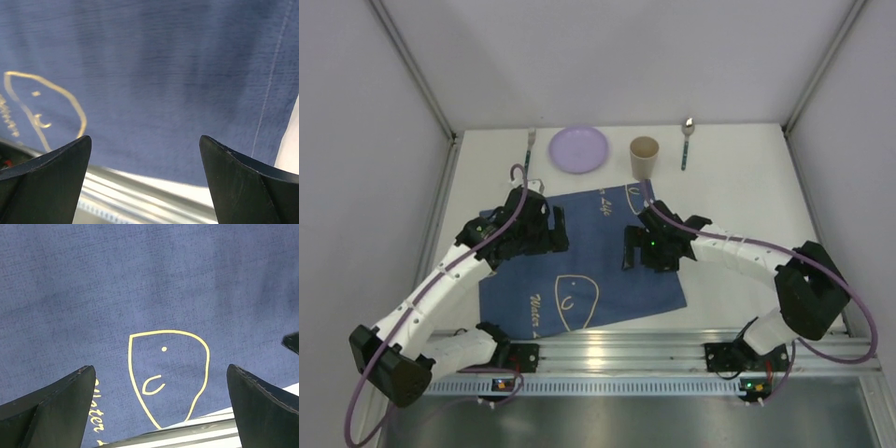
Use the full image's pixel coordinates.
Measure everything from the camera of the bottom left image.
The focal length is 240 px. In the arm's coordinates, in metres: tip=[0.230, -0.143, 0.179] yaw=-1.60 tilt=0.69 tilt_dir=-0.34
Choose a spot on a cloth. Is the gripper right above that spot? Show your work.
Cloth: pixel (156, 272)
Where the gripper would land: (131, 328)
Error right in the image ≈ 0.032 m
Error up in the image ≈ 0.068 m
Image right, in the arm's axes = (cos(yaw), sin(yaw)) = (cos(-1.60), sin(-1.60)) = (-0.029, -1.000)
Image up, in the arm's axes = (-sin(yaw), cos(yaw)) = (1.000, -0.029)
Move = error right · image right + error up · image up = 0.032 · (-0.029, -1.000) + 0.068 · (1.000, -0.029) = (0.067, -0.034) m
Target = tip + move = (0.230, -0.143) + (0.067, -0.034) = (0.297, -0.177) m
Distance to move = √(0.067² + (-0.034)²) = 0.075 m
Lined up (within 0.02 m)? 0.075 ≥ 0.02, so no
